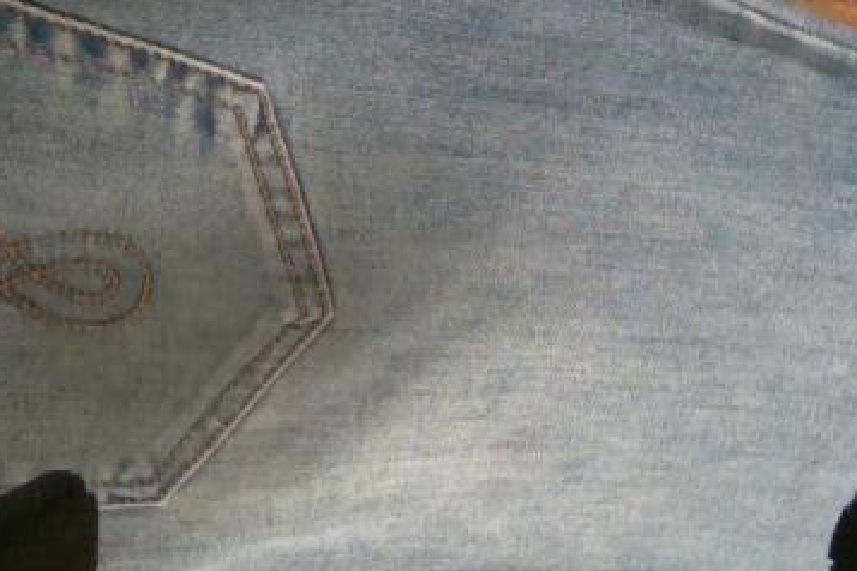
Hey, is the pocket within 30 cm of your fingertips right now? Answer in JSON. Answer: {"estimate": true}
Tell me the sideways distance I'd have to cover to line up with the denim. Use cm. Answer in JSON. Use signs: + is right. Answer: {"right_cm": -4.4}
